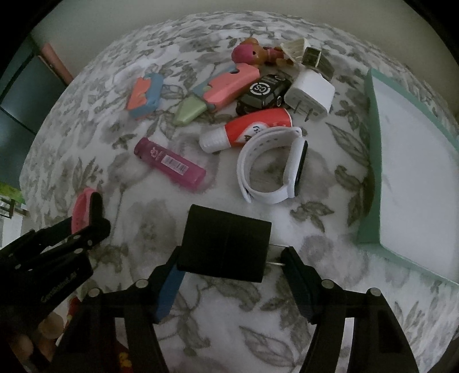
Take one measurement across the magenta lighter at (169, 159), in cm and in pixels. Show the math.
Actual span ≈ 1.9 cm
Endpoints: (163, 172), (174, 152)
Apparent span = √((174 - 163)² + (172 - 152)²) = 23 px
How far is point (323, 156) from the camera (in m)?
0.136
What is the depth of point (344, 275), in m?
0.109
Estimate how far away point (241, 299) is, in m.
0.115
